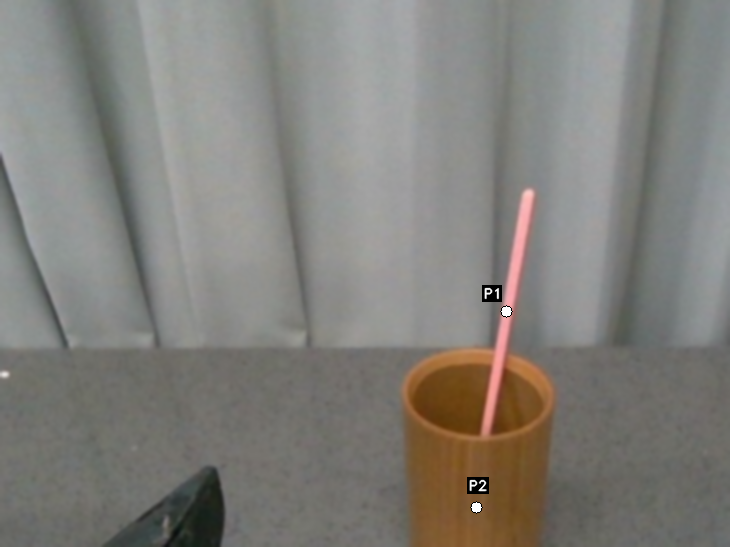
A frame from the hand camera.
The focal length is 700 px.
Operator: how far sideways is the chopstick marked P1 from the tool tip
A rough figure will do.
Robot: 29mm right
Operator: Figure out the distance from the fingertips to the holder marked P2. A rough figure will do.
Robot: 278mm
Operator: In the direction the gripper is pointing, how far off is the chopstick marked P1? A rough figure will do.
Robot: 274mm
